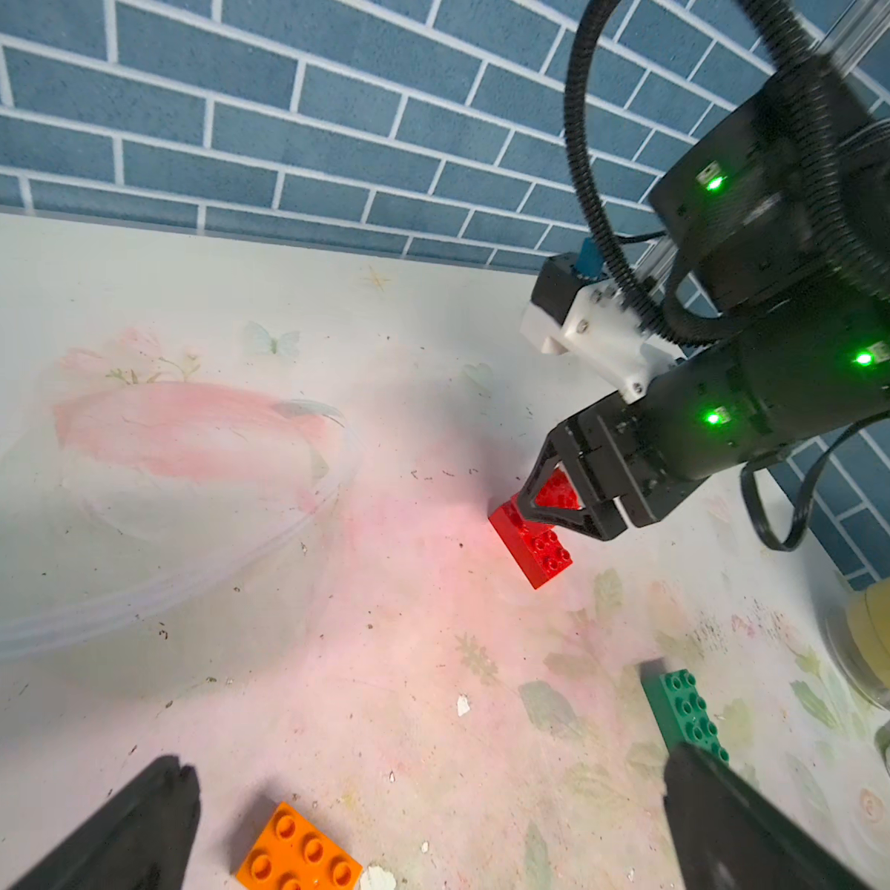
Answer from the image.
What depth direction, closer to the camera or farther from it, takes the green studded plastic brick near [680, 709] to the orange lego near [294, 860]?
closer
Which way sideways should the orange lego near [294, 860] move so that it sits halfway across the photo horizontally?
right
one word, left or right: which side of the orange lego near [294, 860] is the red lego near [532, 542] on in the picture?
right
To place the green studded plastic brick near [680, 709] at the orange lego near [294, 860], which direction across the image would it travel, left or right?
left
Does the red lego near [532, 542] have to move farther from or closer to the camera to get to the orange lego near [294, 860]?
closer
With respect to the picture, does the red lego near [532, 542] head down or up to reach the green studded plastic brick near [680, 709]?
down
Ignoring horizontal offset, is the orange lego near [294, 860] down or up from the red lego near [532, 542] in the frame?
down
